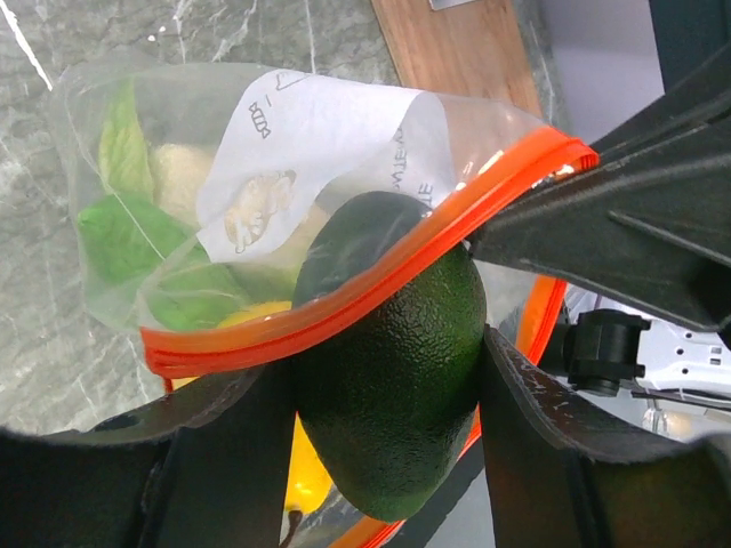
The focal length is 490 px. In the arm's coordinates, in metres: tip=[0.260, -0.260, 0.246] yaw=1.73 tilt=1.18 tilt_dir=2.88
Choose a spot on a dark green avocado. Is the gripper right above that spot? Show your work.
Dark green avocado: at (394, 378)
Spot straight below the gripper: (146, 331)
Offset right in the image ≈ -0.021 m, ignoring height (the point only appears right of the landing spot because of the viewpoint)
Offset up in the image ≈ -0.010 m
Image right, in the arm's axes = (cos(yaw), sin(yaw)) = (cos(1.73), sin(1.73)) = (-0.159, 0.987)
Image up, in the arm's axes = (-sin(yaw), cos(yaw)) = (-0.987, -0.159)
Move = offset right × image right + offset up × image up = -0.021 × (-0.159, 0.987) + (-0.010) × (-0.987, -0.159) = (0.013, -0.019) m
Target = tip + move = (0.260, -0.260) + (0.013, -0.019) = (0.273, -0.279) m
Length of the move = √(0.013² + (-0.019)²) = 0.023 m
Lined up (within 0.02 m)? 0.023 ≥ 0.02, so no
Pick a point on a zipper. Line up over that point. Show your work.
Zipper: at (388, 287)
Spot straight below the gripper: (146, 331)
Offset right in the image ≈ -0.031 m, ignoring height (the point only appears right of the landing spot because of the viewpoint)
Offset up in the image ≈ 0.010 m
Image right, in the arm's axes = (cos(yaw), sin(yaw)) = (cos(1.73), sin(1.73)) = (-0.159, 0.987)
Image up, in the arm's axes = (-sin(yaw), cos(yaw)) = (-0.987, -0.159)
Move = offset right × image right + offset up × image up = -0.031 × (-0.159, 0.987) + 0.010 × (-0.987, -0.159) = (-0.005, -0.032) m
Target = tip + move = (0.260, -0.260) + (-0.005, -0.032) = (0.255, -0.292) m
Length of the move = √((-0.005)² + (-0.032)²) = 0.032 m
Already lined up (within 0.02 m)? 0.032 ≥ 0.02, so no
